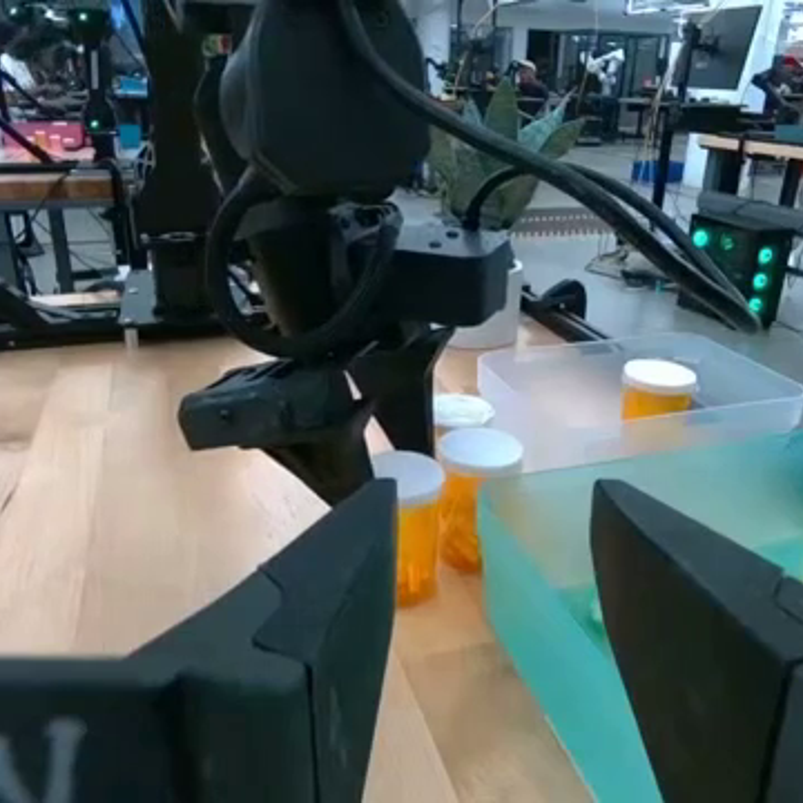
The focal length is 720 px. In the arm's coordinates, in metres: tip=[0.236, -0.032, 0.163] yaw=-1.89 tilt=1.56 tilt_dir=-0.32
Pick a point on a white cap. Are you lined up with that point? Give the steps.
White cap: pixel (427, 476)
Spot straight below the gripper: below the image
Offset right in the image ~ -0.009 m
Offset up in the image ~ 0.219 m
Image right, in the arm's axes = (cos(yaw), sin(yaw)) = (cos(-1.89), sin(-1.89)) = (-0.314, -0.949)
Image up, in the arm's axes = (-sin(yaw), cos(yaw)) = (0.949, -0.314)
Move = offset right * image right + offset up * image up = -0.009 * (-0.314, -0.949) + 0.219 * (0.949, -0.314) = (0.211, -0.060) m
Target = tip + move = (0.236, -0.032) + (0.211, -0.060) = (0.447, -0.092) m
Length of the move = sqrt(0.211**2 + (-0.060)**2) = 0.219 m
Lined up (within 0.02 m)? 0.219 >= 0.02, so no
